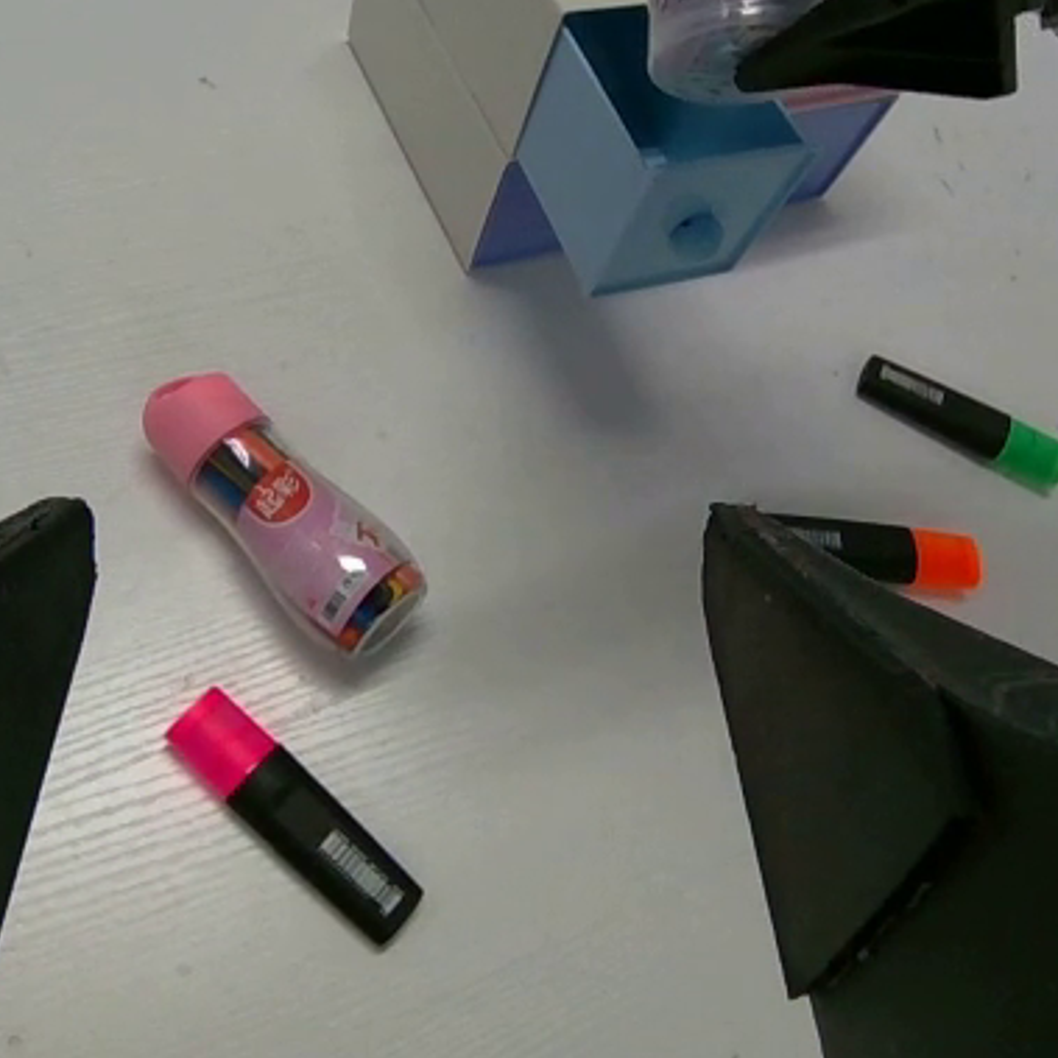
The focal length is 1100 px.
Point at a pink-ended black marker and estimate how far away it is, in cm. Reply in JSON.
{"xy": [244, 769], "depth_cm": 38.2}
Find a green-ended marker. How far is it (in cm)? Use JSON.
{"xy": [919, 400], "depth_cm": 53.7}
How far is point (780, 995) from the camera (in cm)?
39.3
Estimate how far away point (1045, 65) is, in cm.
73.1
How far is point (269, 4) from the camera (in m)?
0.609
